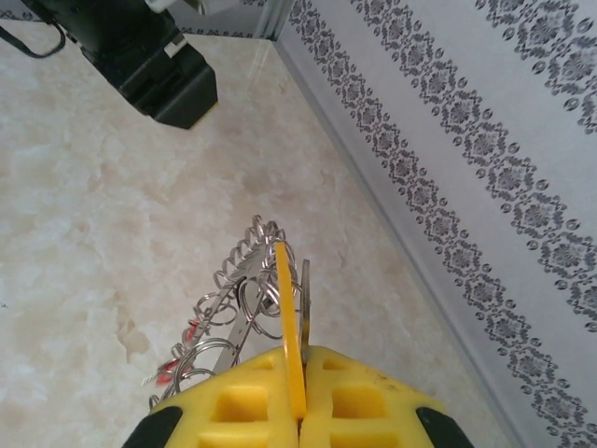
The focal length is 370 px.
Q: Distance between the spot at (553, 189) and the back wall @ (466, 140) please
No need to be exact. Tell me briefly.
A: Looks like 13 cm.
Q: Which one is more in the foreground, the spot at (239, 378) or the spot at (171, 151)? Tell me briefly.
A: The spot at (239, 378), it seems.
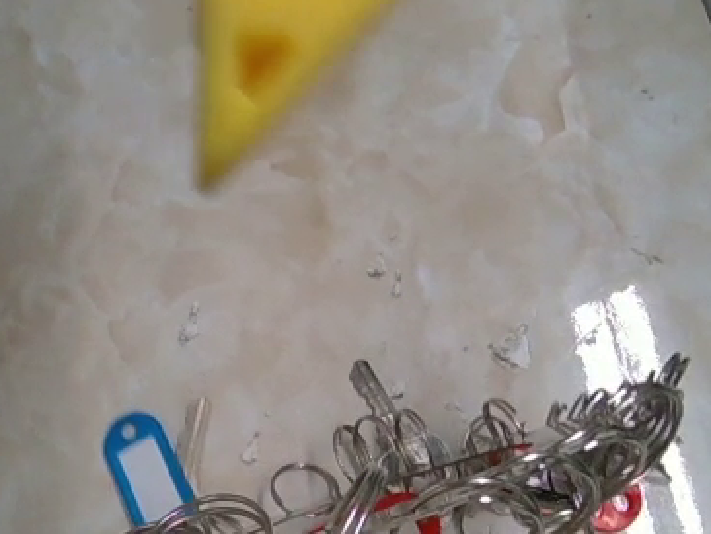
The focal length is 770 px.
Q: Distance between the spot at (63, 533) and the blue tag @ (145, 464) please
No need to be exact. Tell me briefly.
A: Looks like 4 cm.
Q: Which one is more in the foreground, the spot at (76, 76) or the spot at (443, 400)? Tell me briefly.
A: The spot at (443, 400), it seems.
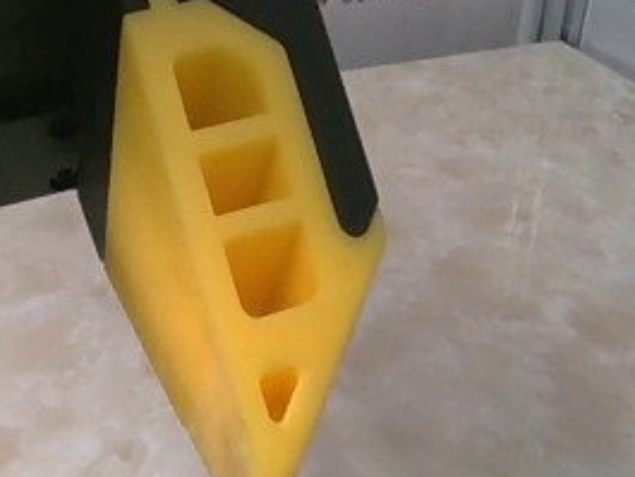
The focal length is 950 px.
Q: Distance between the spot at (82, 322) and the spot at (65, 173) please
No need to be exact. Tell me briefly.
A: Looks like 31 cm.
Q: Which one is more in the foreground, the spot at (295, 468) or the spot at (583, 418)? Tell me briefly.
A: The spot at (295, 468), it seems.
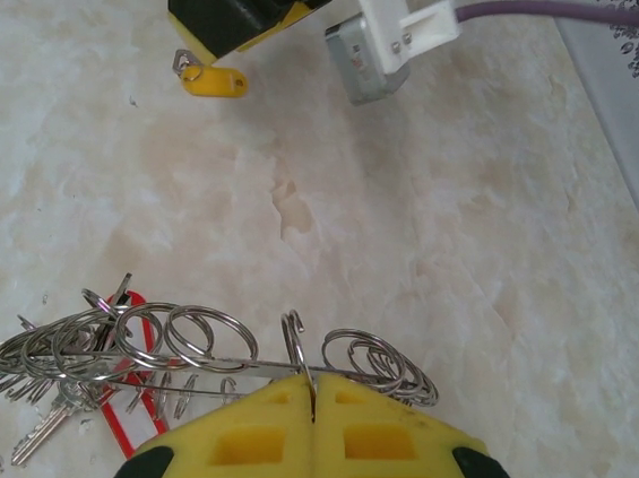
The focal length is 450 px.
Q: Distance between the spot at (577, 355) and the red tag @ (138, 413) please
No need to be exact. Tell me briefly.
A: Looks like 35 cm.
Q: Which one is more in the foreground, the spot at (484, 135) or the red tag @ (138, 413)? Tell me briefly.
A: The red tag @ (138, 413), it seems.
